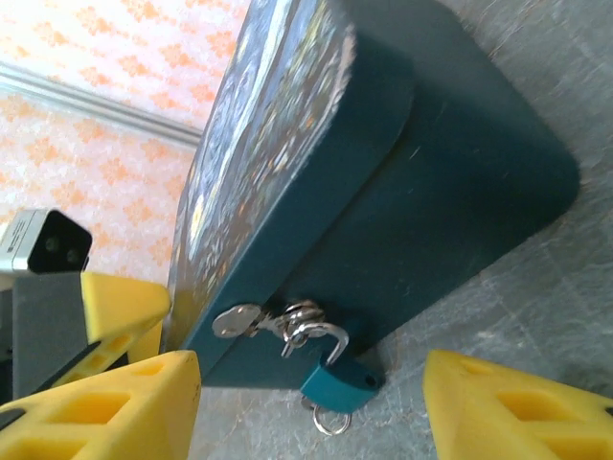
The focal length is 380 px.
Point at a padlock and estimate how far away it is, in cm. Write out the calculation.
Position in the image: (342, 384)
Endpoints: (302, 391), (346, 354)
Size in the image = √((346 − 302)² + (391 − 354)²) = 57 px
Real size ≈ 2.3 cm
Depth = focal length × real size ÷ size in the image = 380 × 2.3 ÷ 57 = 15.3 cm
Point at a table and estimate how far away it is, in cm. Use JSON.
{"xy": [536, 288], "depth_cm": 10.1}
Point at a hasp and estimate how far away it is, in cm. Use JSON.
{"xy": [288, 321], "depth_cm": 11.9}
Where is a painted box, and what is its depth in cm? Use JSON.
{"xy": [383, 172], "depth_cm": 8.0}
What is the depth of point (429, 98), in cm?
7.3
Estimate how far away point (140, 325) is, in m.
0.169
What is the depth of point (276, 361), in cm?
14.9
